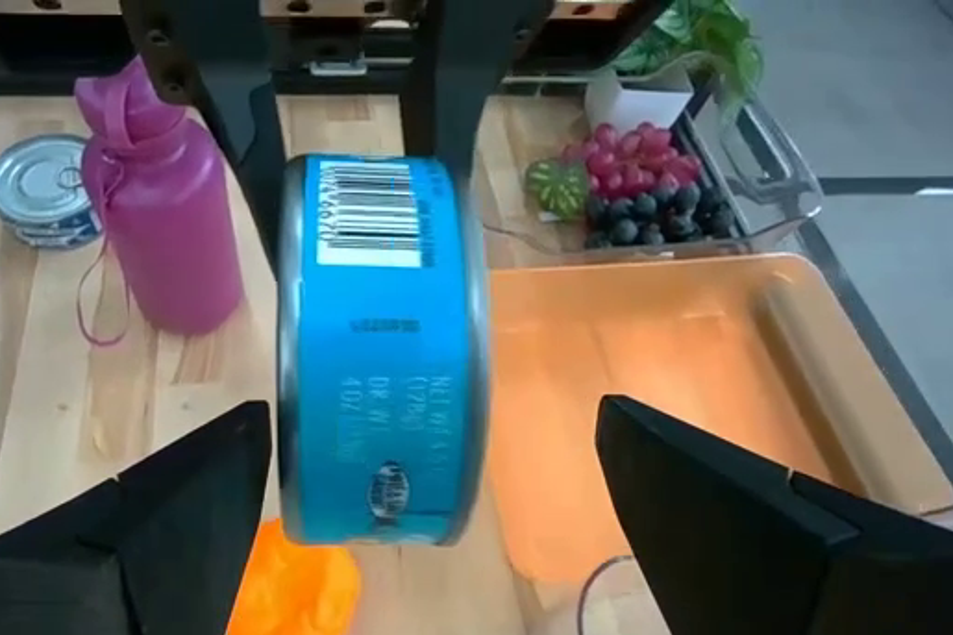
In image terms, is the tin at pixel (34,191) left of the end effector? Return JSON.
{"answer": true}
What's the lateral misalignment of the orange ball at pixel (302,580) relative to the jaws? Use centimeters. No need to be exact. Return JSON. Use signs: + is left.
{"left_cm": 5}
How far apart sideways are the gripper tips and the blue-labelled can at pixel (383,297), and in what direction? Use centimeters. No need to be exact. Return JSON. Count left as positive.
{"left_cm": 1}
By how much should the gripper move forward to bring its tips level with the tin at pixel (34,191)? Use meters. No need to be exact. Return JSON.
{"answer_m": 0.33}
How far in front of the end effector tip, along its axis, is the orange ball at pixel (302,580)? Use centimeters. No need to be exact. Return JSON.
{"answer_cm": 13}
